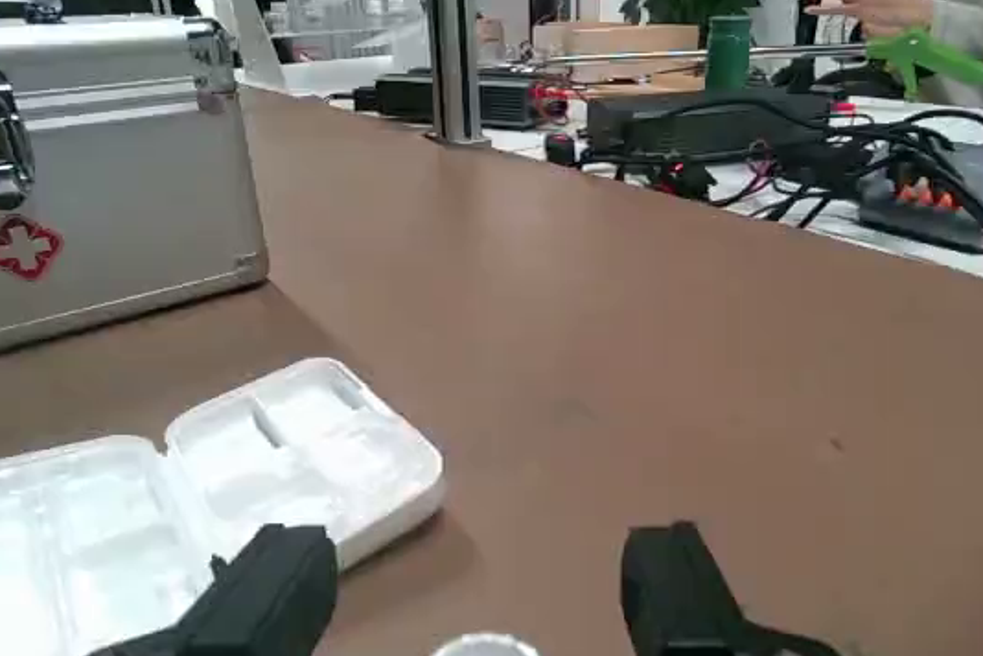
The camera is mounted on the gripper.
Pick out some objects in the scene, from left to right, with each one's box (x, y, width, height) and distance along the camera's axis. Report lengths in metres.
- black power supply box: [355, 72, 188, 57]; 0.910 m
- cardboard box: [534, 22, 166, 61]; 1.425 m
- black power supply box: [587, 87, 245, 70]; 0.703 m
- green cup: [705, 15, 46, 75]; 0.912 m

